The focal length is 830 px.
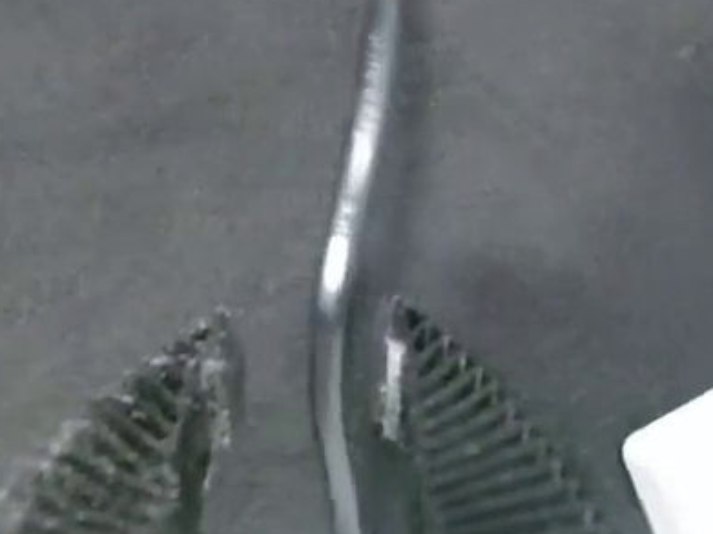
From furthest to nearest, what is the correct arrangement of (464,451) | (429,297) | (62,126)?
(429,297) > (62,126) > (464,451)

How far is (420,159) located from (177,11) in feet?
0.167

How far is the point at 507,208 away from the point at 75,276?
81mm

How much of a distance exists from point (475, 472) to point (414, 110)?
0.075m

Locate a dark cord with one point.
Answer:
[361,128]

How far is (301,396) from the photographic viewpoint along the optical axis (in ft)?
0.523

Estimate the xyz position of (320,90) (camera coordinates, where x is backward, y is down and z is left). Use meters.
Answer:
(-0.148, -0.032, 0.007)

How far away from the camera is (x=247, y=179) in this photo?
14.8cm

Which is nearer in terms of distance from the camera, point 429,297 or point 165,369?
point 165,369

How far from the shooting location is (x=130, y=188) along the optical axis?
145 millimetres

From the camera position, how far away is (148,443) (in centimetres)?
10.1

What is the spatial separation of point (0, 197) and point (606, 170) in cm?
11.2

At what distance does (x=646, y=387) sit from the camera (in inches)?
6.85

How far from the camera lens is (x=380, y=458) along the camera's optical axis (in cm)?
16.2

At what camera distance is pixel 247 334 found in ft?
0.508

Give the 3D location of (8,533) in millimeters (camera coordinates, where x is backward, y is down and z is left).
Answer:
(-86, 27, 36)

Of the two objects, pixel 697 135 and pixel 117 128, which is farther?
pixel 697 135

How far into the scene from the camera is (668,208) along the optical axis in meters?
0.166
